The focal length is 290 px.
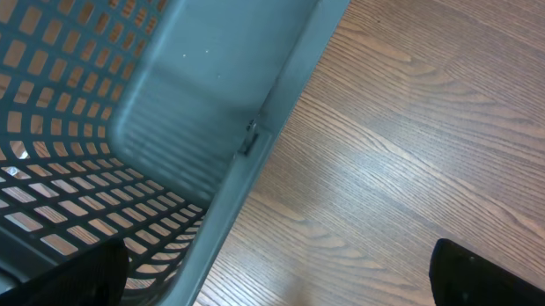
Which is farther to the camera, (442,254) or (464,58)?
(464,58)

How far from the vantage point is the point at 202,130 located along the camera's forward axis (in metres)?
0.449

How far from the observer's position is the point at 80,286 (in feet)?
0.228

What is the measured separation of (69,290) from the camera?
6.6 centimetres

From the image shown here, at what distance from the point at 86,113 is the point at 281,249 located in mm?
343

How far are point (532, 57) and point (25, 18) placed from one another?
618 mm

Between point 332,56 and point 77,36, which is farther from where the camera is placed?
point 332,56

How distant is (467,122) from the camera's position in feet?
1.321

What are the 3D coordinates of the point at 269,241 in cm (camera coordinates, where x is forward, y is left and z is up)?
(43.5, 0.4, -13.5)

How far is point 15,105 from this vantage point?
30.7cm

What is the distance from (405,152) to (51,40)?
46.2cm

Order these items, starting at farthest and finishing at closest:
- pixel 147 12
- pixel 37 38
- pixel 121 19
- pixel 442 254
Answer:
1. pixel 147 12
2. pixel 121 19
3. pixel 37 38
4. pixel 442 254

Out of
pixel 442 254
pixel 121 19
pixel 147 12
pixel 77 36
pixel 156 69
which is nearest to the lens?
pixel 442 254

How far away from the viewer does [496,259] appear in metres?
0.391

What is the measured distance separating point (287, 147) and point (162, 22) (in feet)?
0.922

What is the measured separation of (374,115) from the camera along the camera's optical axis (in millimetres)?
420

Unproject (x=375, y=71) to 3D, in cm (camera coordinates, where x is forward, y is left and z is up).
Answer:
(42.2, -15.3, 12.1)

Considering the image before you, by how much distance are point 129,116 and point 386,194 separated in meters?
0.420

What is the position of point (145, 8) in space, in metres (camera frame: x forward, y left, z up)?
(0.416, 0.185, 0.211)

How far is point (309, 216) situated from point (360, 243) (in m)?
0.083

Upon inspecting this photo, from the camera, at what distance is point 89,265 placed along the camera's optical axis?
0.238 ft

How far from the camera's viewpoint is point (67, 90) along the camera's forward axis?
14.08 inches

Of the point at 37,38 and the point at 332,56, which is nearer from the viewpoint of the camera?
the point at 37,38
